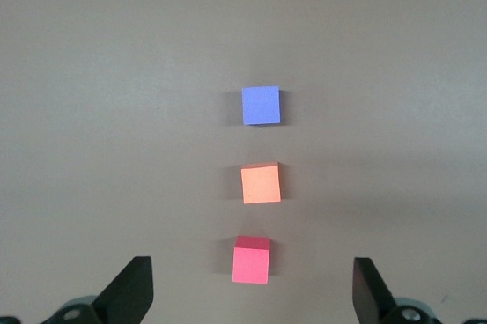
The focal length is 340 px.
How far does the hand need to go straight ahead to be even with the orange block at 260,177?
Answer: 0.406 m
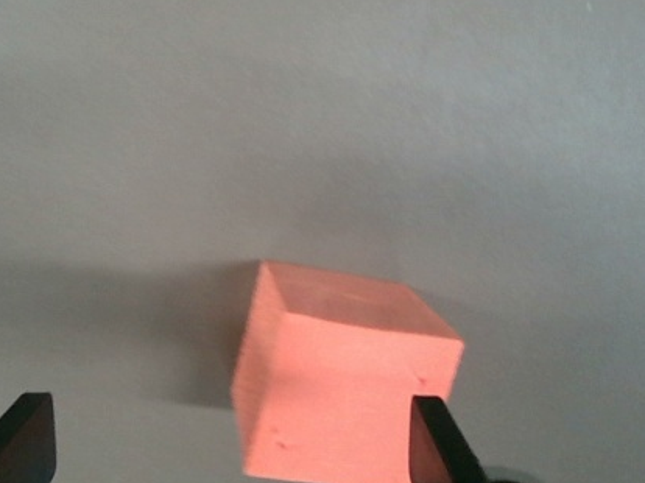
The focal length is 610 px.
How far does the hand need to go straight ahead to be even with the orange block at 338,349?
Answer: 0.028 m
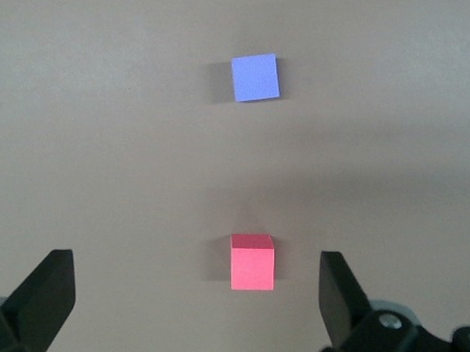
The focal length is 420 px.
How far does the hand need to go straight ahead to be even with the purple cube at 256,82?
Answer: 0.423 m
